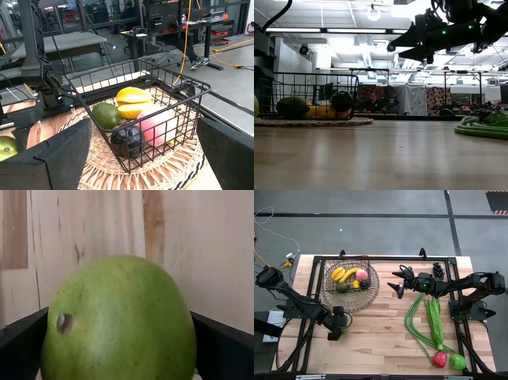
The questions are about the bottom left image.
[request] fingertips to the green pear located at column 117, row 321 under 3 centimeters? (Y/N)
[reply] N
